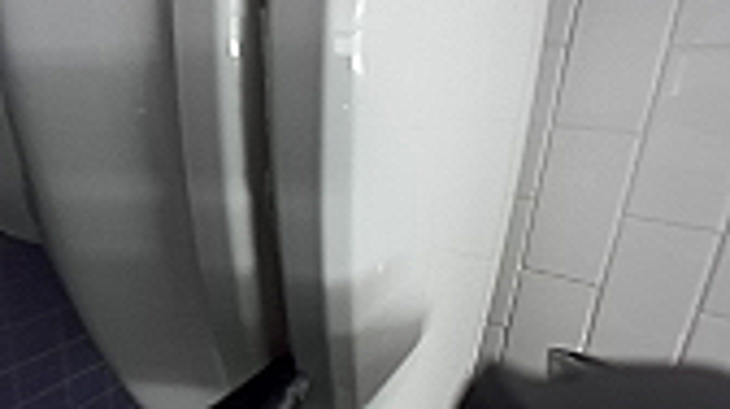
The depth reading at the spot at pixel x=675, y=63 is 36.9 cm.
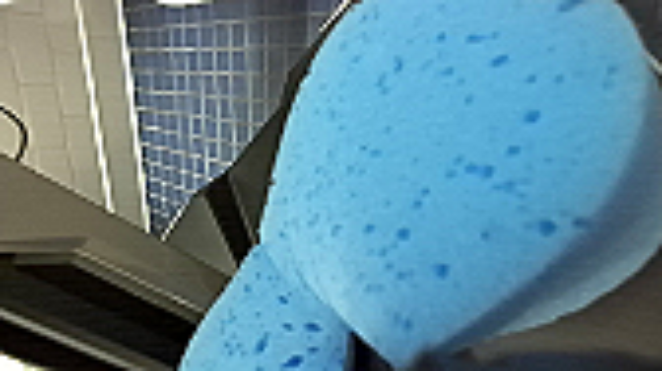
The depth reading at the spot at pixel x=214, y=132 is 85.8 cm.
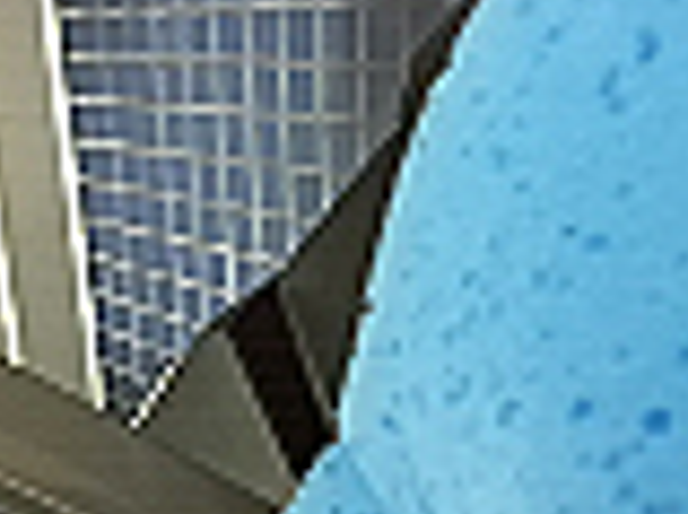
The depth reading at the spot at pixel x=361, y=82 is 74.6 cm.
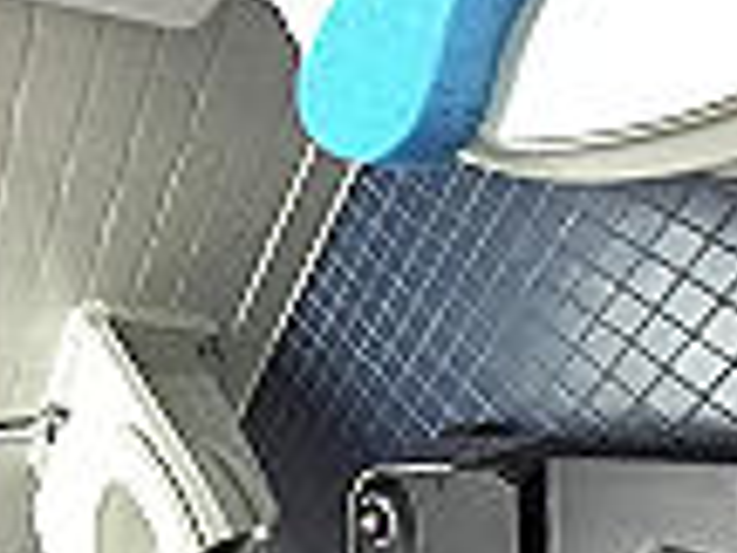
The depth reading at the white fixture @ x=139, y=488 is 75.2 cm.
